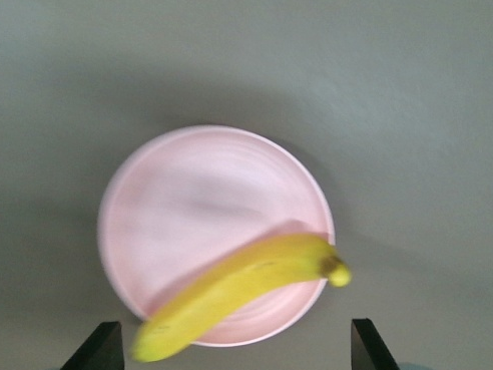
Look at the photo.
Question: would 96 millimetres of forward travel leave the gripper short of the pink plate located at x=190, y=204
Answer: Yes

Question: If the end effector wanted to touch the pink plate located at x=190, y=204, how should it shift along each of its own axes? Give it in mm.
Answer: Left 49 millimetres, up 24 millimetres, forward 174 millimetres

